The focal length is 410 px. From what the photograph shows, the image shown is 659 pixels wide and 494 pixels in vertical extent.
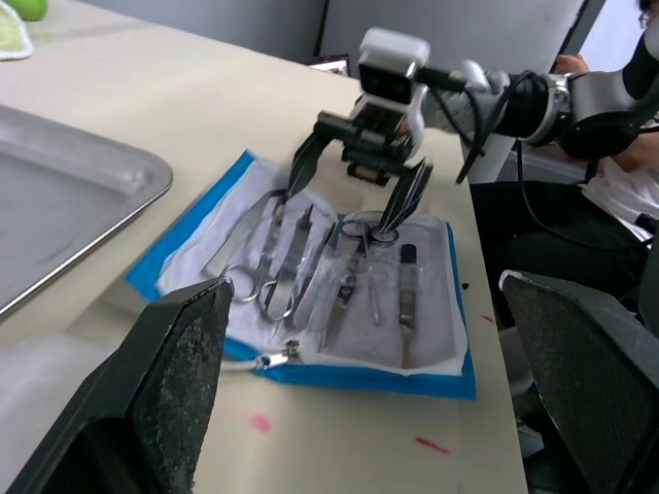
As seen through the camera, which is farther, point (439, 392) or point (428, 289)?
point (428, 289)

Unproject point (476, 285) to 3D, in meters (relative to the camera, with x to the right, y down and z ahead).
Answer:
(0.106, 0.029, 0.295)

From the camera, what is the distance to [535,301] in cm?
8.7

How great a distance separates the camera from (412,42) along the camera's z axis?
28.0cm

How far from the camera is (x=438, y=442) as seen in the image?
0.192 meters

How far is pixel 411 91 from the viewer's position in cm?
29.7

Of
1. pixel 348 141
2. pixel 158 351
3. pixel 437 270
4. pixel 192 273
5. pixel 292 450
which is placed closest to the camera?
pixel 158 351

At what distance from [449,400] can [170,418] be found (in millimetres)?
178

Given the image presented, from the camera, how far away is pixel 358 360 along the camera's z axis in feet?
0.683

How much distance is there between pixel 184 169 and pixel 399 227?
18.9cm

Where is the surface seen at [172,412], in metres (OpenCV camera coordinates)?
(-0.027, 0.028, 0.067)

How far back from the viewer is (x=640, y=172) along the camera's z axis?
106.5 centimetres

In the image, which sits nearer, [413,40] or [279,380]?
[279,380]

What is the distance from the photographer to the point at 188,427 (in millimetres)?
73

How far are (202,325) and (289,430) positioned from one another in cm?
11.9

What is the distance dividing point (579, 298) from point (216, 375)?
0.076 m

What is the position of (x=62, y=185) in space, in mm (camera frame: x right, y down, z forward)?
(-202, -45, 299)

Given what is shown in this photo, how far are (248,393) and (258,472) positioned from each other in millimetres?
37

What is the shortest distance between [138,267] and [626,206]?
4.074ft

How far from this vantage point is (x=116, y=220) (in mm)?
262

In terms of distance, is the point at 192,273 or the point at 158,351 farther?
the point at 192,273

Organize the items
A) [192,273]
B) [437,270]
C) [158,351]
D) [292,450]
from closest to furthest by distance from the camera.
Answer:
[158,351]
[292,450]
[192,273]
[437,270]

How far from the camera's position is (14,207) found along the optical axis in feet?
0.880
